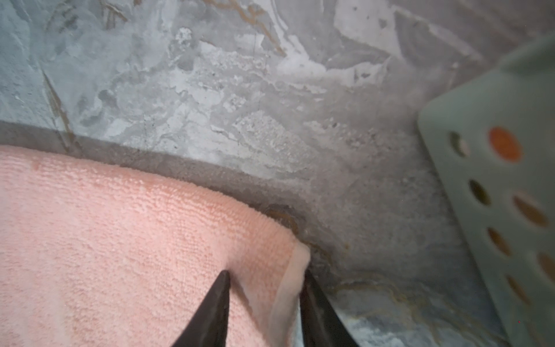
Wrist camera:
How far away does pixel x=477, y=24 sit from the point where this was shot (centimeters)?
about 7.3 centimeters

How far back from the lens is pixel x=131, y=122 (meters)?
about 0.114 meters

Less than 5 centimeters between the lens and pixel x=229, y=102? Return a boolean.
false

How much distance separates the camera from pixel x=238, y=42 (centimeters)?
about 9.5 centimeters

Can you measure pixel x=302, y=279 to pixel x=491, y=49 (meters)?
about 0.109 meters

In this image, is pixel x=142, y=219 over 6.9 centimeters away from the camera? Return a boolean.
true

